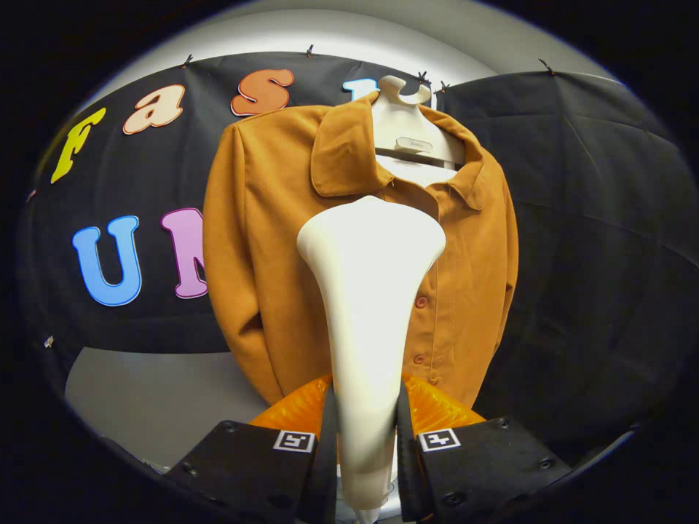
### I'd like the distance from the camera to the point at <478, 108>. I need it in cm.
72.0 centimetres

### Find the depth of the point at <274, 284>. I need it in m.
0.210 metres

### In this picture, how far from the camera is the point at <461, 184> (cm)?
24.7 centimetres

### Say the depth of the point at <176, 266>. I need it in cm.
58.3 centimetres

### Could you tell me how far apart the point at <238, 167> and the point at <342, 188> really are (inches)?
4.0 inches

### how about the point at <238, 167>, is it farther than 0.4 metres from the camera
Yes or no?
No

